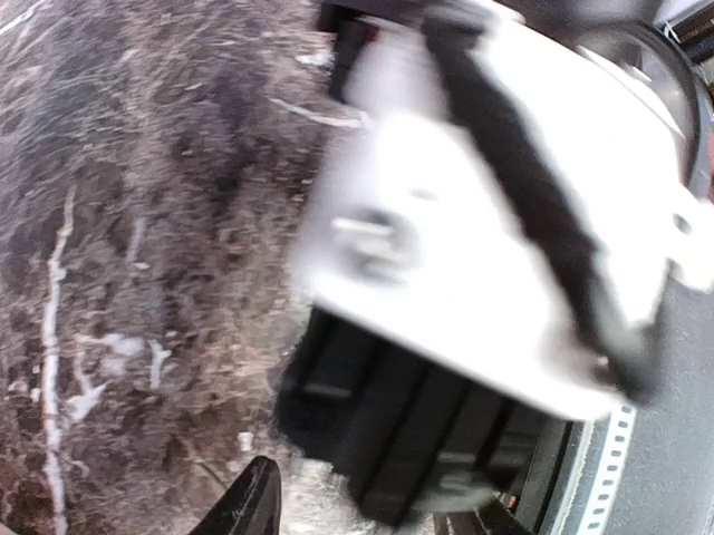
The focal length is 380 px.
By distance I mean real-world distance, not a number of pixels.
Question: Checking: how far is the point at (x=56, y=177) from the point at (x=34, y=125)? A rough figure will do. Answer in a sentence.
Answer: The Euclidean distance from the point at (x=56, y=177) to the point at (x=34, y=125) measures 32 mm.

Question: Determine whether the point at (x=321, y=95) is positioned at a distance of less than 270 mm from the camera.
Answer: yep

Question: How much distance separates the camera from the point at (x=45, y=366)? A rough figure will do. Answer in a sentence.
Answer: The point at (x=45, y=366) sits 114 mm from the camera.

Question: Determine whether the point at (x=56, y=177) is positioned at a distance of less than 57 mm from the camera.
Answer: nope

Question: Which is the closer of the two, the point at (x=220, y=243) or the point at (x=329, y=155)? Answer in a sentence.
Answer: Of the two, the point at (x=220, y=243) and the point at (x=329, y=155), the one nearest the camera is the point at (x=220, y=243).

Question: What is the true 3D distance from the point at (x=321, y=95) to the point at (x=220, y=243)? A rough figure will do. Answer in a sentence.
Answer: Measured in 3D, the distance from the point at (x=321, y=95) to the point at (x=220, y=243) is 87 mm.

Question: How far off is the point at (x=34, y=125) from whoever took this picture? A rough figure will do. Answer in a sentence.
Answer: The camera is separated from the point at (x=34, y=125) by 123 mm.

